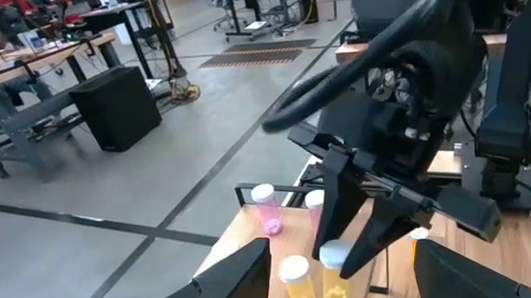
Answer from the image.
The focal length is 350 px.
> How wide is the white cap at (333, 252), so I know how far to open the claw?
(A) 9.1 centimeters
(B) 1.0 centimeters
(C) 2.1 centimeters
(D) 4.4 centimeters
C
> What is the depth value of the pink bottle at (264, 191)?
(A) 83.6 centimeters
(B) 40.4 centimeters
B
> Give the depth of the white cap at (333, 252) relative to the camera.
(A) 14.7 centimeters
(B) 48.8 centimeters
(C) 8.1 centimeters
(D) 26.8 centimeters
D
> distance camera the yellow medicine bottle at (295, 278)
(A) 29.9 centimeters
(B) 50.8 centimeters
A
